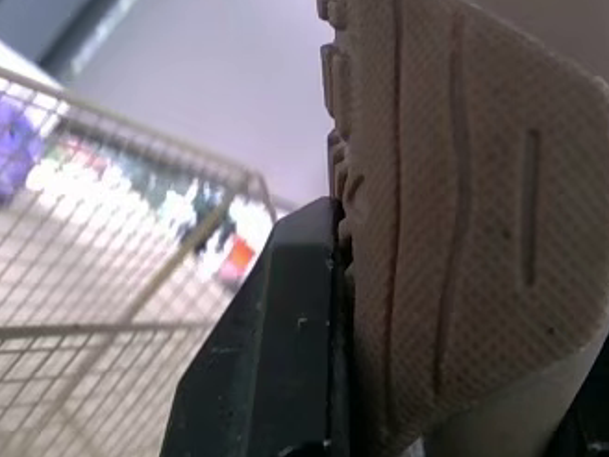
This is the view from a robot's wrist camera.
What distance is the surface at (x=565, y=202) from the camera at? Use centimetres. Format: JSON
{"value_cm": 5.5}
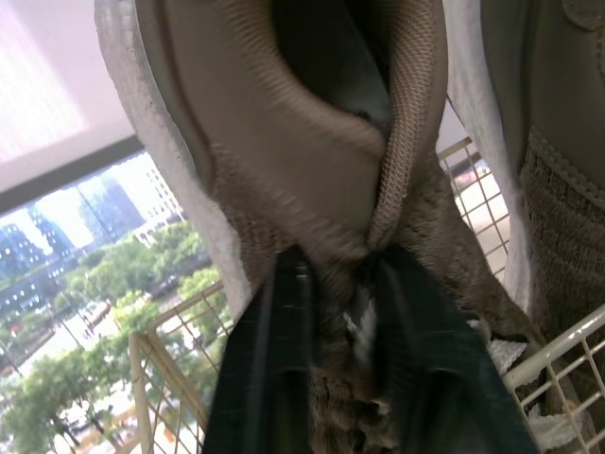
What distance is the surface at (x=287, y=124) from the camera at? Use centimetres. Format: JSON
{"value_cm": 7.7}
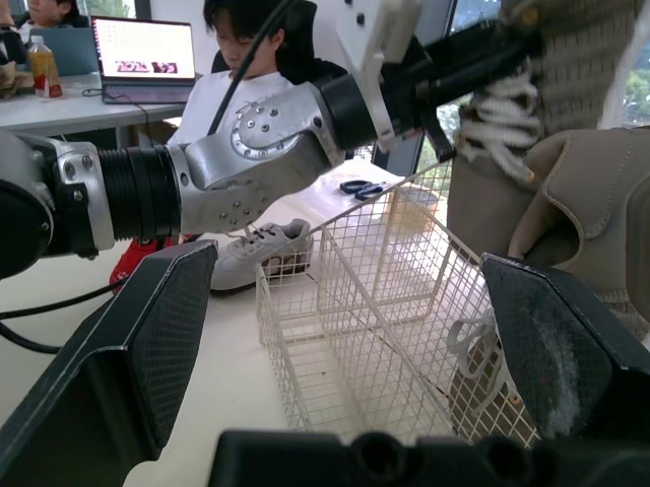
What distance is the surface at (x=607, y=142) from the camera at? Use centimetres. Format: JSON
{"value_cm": 16.5}
